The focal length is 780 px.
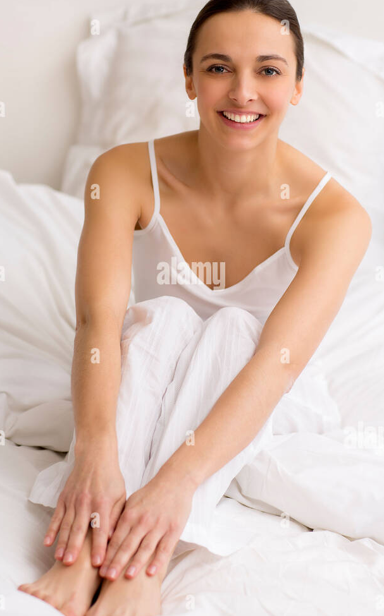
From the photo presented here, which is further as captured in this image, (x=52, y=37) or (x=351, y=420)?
(x=52, y=37)

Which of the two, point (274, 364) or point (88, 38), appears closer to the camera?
point (274, 364)

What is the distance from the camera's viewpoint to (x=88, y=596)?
2.89ft

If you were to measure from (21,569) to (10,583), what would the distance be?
35 millimetres

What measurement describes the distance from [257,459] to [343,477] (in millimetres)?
123

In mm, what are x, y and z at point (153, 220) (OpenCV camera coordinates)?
(-65, -149, 1316)

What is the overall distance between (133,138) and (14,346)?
769 mm

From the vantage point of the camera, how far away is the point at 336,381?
1.46 m

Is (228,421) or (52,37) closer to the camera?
(228,421)

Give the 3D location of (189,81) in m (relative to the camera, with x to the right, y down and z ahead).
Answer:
(0.00, -0.38, 1.28)

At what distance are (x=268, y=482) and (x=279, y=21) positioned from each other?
691 mm

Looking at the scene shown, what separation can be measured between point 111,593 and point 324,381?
635 mm

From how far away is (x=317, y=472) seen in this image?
43.2 inches

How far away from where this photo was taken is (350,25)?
2.02 meters

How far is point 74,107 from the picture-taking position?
7.37ft

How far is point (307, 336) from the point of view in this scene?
1123 mm

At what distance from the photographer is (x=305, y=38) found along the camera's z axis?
76.7 inches

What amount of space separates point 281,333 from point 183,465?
252 millimetres

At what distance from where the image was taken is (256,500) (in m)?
1.12

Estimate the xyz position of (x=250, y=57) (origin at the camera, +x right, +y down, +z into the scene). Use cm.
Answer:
(9, -38, 117)

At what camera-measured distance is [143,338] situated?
112 centimetres

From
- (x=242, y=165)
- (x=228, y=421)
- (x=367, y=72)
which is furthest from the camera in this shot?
(x=367, y=72)

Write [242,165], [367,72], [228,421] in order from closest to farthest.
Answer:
[228,421], [242,165], [367,72]
